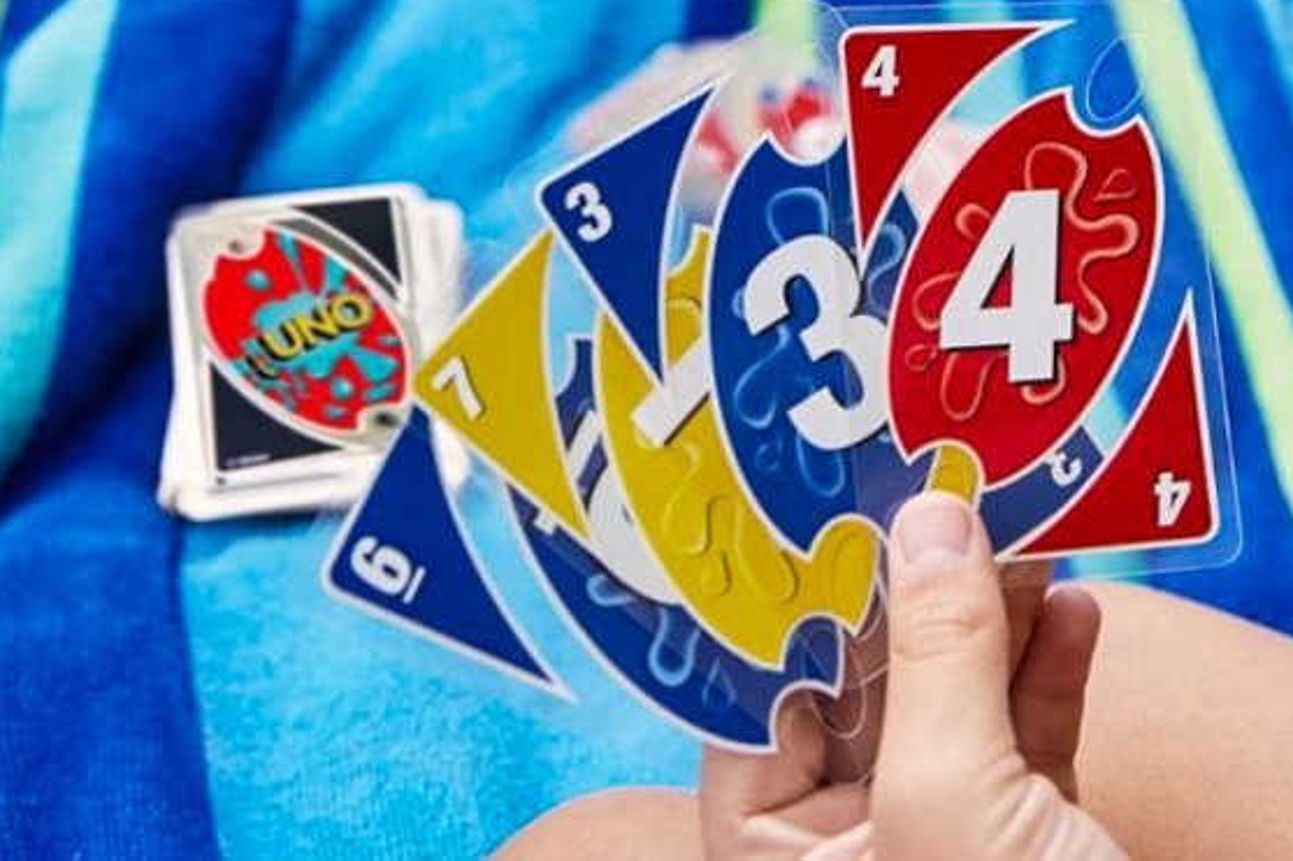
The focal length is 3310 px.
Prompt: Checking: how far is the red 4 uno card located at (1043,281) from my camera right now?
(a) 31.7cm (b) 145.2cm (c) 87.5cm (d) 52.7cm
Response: (d) 52.7cm

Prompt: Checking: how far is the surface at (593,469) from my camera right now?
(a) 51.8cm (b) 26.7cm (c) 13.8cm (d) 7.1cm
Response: (a) 51.8cm

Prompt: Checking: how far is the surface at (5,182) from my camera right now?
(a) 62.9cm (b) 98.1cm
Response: (a) 62.9cm

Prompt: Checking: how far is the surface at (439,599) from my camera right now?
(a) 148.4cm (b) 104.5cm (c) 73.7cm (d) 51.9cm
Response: (d) 51.9cm

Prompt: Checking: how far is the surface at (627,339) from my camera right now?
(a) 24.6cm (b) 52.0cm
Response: (b) 52.0cm

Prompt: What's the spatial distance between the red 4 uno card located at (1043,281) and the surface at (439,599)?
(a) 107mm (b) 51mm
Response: (a) 107mm

